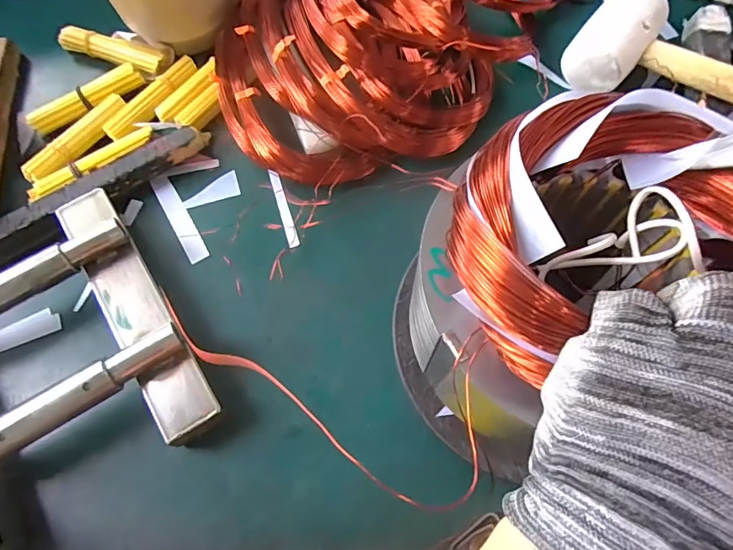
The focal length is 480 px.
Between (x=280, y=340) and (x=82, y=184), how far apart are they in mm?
203

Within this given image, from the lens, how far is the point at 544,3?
45.4 centimetres

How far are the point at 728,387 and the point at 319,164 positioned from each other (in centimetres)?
31.0

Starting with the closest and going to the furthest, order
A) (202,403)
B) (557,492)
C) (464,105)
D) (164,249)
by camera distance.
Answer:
(557,492)
(202,403)
(164,249)
(464,105)

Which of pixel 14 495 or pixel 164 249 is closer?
pixel 14 495

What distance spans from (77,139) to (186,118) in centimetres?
9.0

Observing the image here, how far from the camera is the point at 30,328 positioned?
0.352 meters

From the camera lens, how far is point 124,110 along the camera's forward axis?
0.411 meters

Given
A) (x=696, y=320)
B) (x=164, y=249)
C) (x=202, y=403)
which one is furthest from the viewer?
(x=164, y=249)

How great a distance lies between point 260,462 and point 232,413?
0.037 m

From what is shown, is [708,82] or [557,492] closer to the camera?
[557,492]

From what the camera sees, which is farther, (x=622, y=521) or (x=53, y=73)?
(x=53, y=73)

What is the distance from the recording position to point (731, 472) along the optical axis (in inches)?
5.31

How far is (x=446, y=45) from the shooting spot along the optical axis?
39.8 cm

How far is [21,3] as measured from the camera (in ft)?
1.589

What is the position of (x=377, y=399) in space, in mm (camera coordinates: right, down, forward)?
(8, 86, 331)

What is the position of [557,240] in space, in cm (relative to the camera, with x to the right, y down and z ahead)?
(7.1, -1.3, 17.9)

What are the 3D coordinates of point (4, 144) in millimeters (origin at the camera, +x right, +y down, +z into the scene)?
(-313, -113, 415)

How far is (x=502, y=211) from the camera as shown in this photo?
186 mm

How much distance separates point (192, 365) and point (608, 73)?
0.387 meters

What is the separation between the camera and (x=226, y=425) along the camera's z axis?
0.319m

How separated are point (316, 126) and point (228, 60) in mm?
103

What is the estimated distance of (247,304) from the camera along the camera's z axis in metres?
0.345
